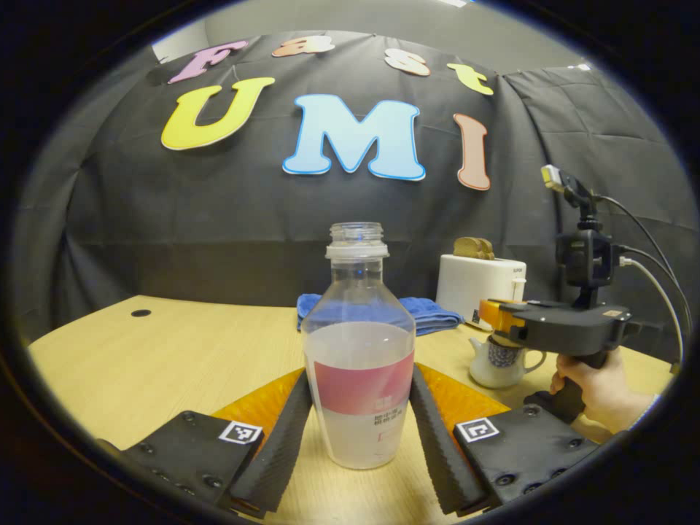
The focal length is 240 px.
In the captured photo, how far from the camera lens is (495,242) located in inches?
25.32

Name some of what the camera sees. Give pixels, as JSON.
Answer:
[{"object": "water bottle", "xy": [359, 350]}]

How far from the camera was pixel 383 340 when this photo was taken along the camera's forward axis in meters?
0.100

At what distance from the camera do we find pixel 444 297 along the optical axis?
57.3 centimetres

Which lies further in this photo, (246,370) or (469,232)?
(469,232)

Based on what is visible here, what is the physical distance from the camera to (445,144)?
1.933 feet

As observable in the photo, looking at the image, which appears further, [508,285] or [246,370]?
[508,285]

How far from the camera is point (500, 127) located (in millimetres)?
615

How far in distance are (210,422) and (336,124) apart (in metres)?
0.697

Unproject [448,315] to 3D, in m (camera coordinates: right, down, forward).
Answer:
(0.220, 0.134, 0.477)

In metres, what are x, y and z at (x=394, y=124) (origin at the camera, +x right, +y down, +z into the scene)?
(0.126, -0.459, 0.559)

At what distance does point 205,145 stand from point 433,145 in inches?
26.33

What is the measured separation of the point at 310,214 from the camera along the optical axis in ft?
1.827

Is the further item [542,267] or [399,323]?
[542,267]

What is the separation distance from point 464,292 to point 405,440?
16.66 inches

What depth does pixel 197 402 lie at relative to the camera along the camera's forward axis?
184mm

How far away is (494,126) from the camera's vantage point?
611 mm

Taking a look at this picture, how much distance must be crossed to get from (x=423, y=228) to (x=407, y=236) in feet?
0.171
